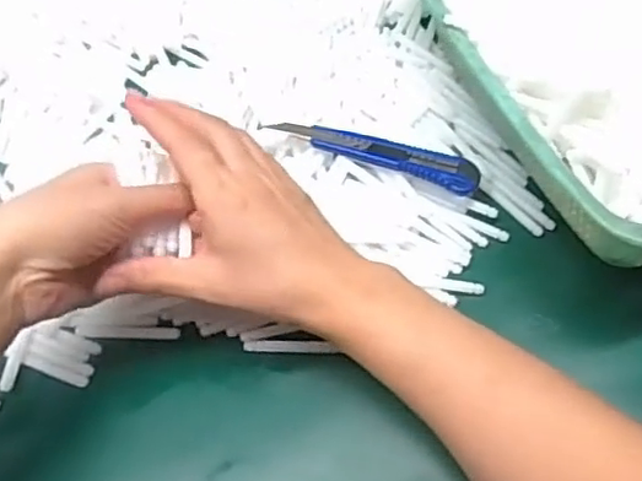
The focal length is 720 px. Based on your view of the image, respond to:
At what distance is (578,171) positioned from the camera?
40.5 centimetres

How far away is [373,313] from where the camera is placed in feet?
1.17

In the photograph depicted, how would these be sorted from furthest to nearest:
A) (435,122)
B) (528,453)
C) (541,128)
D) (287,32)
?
(287,32) > (435,122) > (541,128) > (528,453)

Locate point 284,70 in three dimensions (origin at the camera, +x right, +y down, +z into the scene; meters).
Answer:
(-0.024, -0.121, 0.524)

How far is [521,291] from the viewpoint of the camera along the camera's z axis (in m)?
0.42

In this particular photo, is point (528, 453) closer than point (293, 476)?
Yes

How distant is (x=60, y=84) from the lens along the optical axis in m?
0.54

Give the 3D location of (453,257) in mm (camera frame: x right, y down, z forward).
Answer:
(83, 11, 438)

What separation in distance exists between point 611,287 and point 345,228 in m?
0.17

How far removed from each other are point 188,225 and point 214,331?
71mm

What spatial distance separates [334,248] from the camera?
383mm

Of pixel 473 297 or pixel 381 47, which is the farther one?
pixel 381 47

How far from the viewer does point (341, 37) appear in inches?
21.14

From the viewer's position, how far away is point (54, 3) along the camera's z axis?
584mm

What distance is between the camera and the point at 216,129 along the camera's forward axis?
402 millimetres

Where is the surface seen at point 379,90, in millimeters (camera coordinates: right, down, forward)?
(43, -105, 506)

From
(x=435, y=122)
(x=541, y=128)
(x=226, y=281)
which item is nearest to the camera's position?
(x=226, y=281)

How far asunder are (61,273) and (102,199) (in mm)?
39

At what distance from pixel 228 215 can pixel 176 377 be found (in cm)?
11.5

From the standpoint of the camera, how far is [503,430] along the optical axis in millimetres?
332

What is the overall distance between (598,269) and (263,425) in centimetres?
21.8

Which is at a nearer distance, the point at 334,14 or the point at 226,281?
the point at 226,281

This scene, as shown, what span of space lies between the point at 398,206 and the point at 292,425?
14.9 centimetres
